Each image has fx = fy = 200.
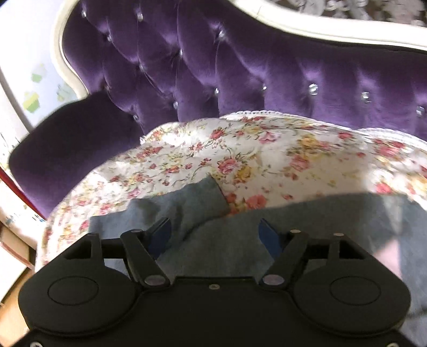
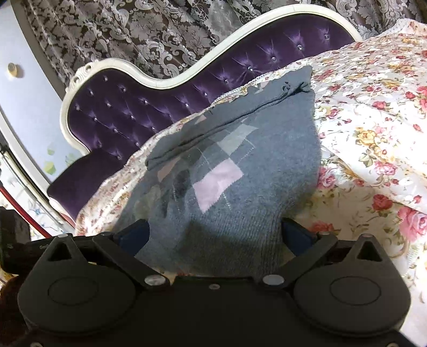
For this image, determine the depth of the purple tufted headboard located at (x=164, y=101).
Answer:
Looks like 0.770 metres.
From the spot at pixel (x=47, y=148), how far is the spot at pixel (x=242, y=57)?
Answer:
They're about 1.001 metres apart.
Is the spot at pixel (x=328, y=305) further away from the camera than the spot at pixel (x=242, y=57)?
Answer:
Nope.
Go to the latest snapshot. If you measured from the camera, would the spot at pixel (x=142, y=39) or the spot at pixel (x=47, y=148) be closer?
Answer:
The spot at pixel (x=142, y=39) is closer to the camera.
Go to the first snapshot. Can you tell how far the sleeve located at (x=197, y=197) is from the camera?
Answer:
About 0.235 metres.
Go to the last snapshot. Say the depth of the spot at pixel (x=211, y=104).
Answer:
Depth: 0.707 metres.
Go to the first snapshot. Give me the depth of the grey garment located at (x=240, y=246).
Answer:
I'd say 0.177 metres.
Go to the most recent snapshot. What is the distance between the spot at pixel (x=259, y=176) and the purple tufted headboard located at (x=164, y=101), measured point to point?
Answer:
Around 0.697 metres, point to point.
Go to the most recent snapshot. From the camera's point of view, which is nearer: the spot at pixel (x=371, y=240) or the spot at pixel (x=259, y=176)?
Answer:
That would be the spot at pixel (x=371, y=240).
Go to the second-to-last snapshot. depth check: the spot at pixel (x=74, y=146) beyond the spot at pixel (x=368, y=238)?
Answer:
Yep.
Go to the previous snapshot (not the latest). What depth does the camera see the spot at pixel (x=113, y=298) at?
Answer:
The spot at pixel (x=113, y=298) sits about 0.044 metres away.
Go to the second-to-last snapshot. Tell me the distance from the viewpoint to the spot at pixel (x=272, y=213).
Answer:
Somewhere near 0.190 metres.
